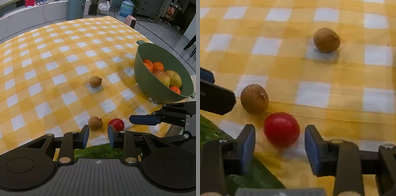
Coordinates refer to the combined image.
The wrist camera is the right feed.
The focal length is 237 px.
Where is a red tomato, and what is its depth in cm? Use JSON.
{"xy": [281, 129], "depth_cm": 18.2}
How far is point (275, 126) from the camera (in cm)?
18.4
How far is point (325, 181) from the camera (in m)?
0.17
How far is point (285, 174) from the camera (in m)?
0.18
